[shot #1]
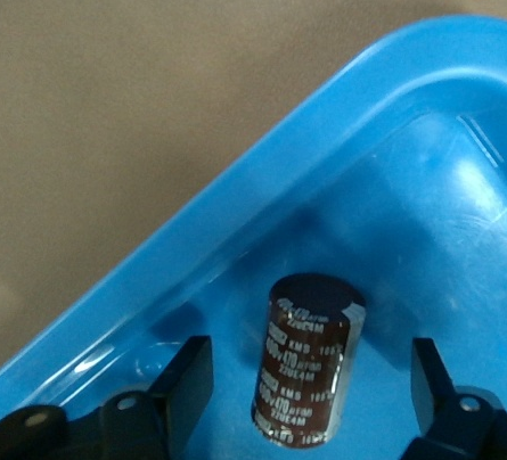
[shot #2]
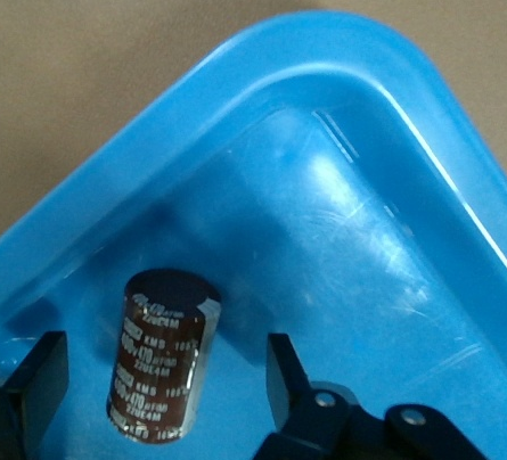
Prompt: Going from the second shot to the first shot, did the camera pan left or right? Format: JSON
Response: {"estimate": "left"}

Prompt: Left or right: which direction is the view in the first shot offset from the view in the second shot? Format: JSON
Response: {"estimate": "left"}

